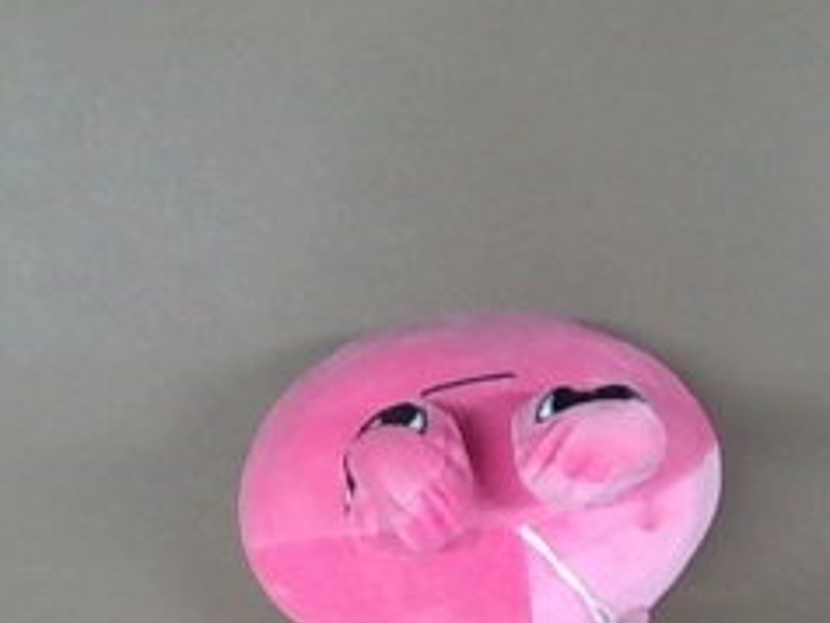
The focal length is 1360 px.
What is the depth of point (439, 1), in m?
0.59
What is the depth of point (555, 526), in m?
0.47
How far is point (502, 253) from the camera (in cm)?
60.8
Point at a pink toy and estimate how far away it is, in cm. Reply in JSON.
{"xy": [481, 491], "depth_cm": 47.6}
